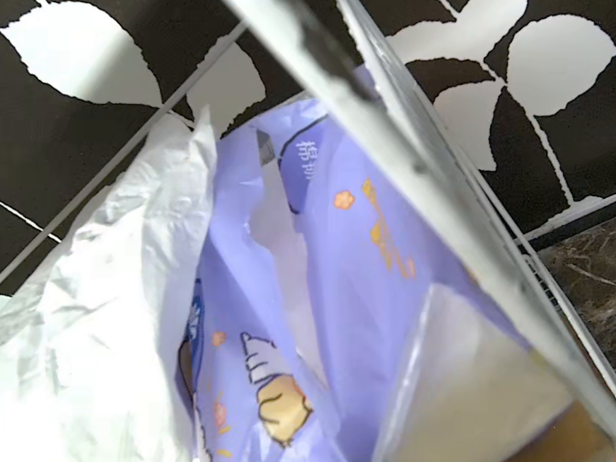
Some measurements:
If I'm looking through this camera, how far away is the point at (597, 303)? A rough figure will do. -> Roughly 36 centimeters
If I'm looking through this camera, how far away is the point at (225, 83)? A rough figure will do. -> Roughly 35 centimeters
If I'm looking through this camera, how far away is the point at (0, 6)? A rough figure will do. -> Roughly 34 centimeters
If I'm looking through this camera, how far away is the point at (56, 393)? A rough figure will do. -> Roughly 14 centimeters
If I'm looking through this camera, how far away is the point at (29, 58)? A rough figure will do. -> Roughly 36 centimeters
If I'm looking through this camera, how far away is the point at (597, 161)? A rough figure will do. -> Roughly 38 centimeters
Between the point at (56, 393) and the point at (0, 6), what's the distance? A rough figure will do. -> Roughly 30 centimeters
